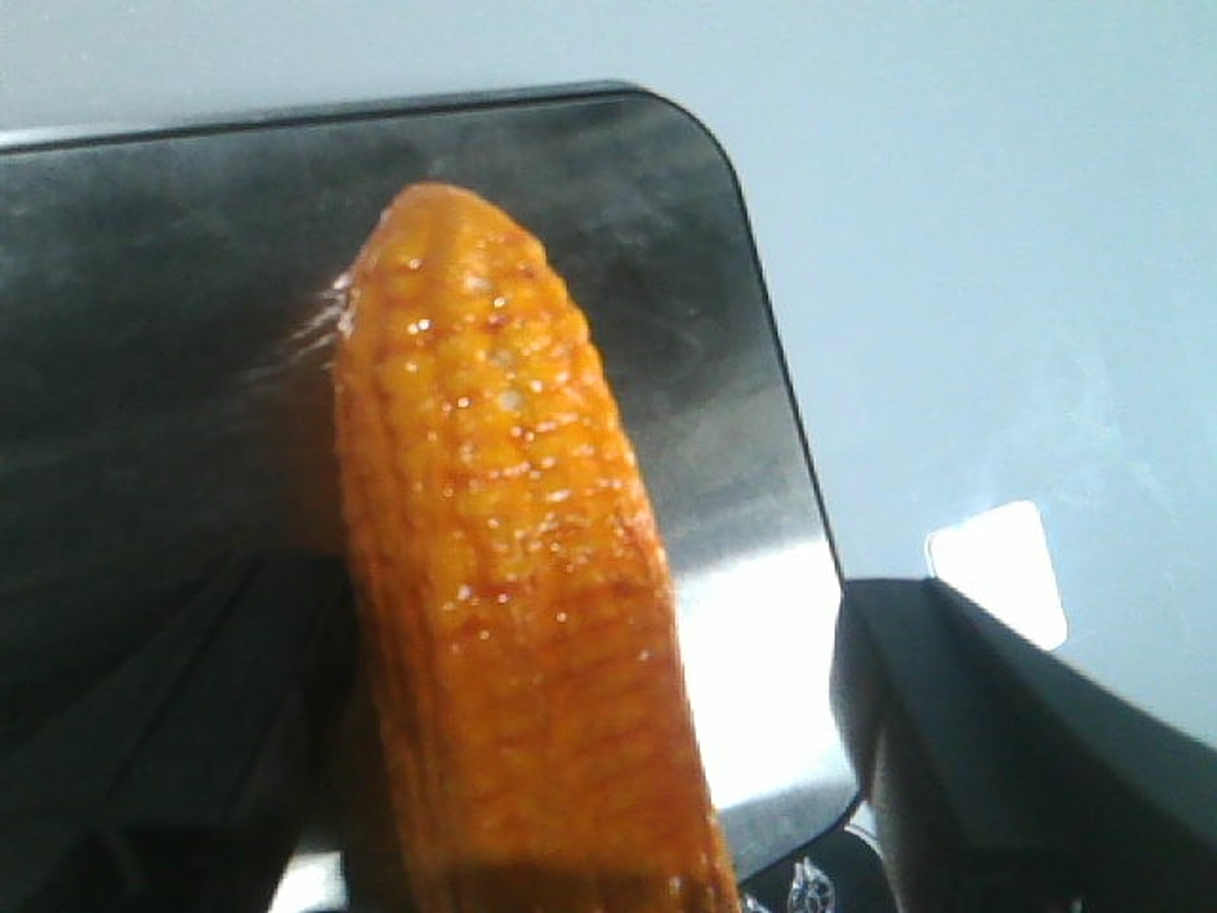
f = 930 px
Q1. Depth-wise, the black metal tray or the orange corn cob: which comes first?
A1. the orange corn cob

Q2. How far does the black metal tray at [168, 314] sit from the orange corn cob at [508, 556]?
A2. ~61 mm

